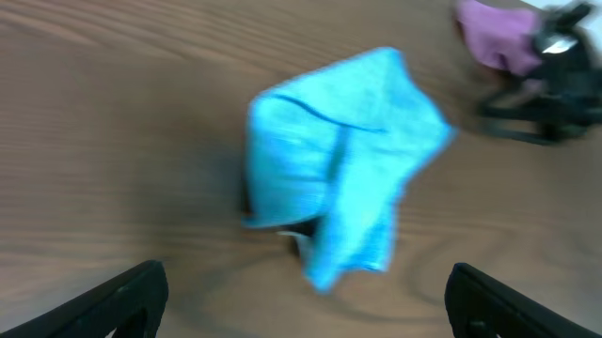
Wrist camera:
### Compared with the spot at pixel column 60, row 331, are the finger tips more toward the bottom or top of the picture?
Top.

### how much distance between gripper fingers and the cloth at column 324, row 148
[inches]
8.8 inches.

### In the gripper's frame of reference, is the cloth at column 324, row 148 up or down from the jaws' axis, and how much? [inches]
Down: 1.8 inches.

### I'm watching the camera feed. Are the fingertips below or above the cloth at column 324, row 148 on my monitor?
Below.

